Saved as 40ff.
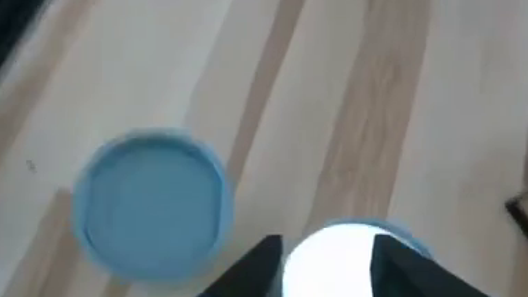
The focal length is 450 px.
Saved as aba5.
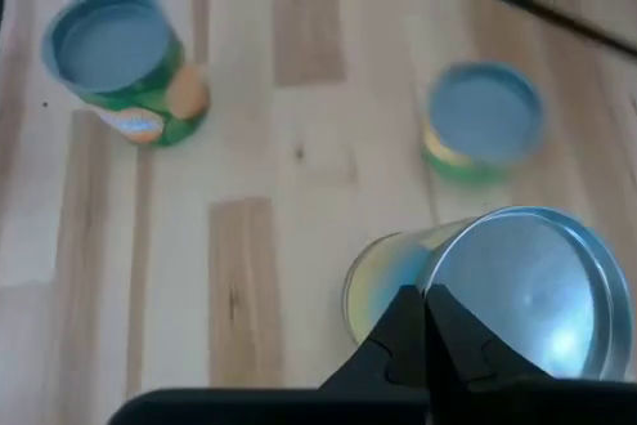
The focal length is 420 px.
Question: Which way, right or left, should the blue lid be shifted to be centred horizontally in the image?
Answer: Left.

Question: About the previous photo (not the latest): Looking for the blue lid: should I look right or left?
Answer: Left.

